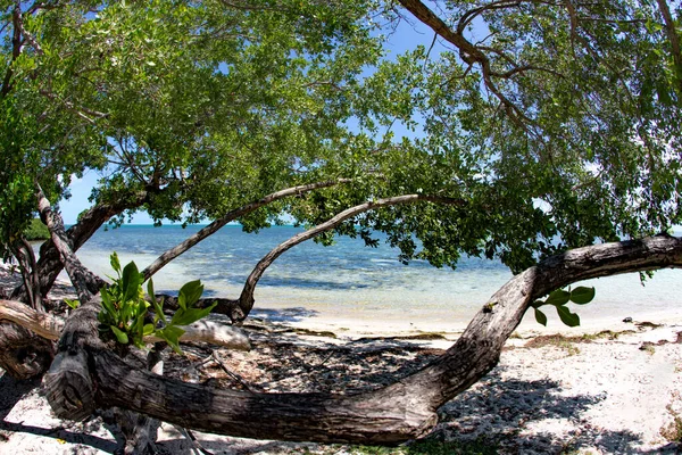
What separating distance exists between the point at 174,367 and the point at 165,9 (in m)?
4.16

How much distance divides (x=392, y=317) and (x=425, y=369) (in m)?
13.3

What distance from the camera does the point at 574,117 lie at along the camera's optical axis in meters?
6.10

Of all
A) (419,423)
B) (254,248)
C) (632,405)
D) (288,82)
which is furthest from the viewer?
(254,248)

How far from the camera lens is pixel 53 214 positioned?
650cm

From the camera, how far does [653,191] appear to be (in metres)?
5.20

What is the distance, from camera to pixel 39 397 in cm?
515

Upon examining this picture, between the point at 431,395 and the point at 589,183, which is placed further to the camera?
the point at 589,183

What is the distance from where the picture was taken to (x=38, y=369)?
5281 mm

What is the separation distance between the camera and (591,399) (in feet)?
20.8

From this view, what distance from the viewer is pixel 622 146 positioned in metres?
5.65

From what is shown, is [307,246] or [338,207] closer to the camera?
[338,207]

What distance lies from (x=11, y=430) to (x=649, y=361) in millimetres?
7944

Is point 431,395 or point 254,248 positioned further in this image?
point 254,248

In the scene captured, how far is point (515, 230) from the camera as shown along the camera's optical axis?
5.88 meters

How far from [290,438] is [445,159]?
5.00 meters

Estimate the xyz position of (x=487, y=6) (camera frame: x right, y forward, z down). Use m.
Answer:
(1.65, 6.03, -2.49)

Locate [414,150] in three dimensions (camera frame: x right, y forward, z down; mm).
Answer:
(981, 7156, -1026)

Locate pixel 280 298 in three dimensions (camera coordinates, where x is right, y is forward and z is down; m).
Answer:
(-2.19, 19.31, 2.56)

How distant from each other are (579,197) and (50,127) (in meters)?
6.21

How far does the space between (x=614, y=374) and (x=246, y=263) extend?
32.8 meters

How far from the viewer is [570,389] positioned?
263 inches

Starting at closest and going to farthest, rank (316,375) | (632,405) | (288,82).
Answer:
(632,405) < (316,375) < (288,82)
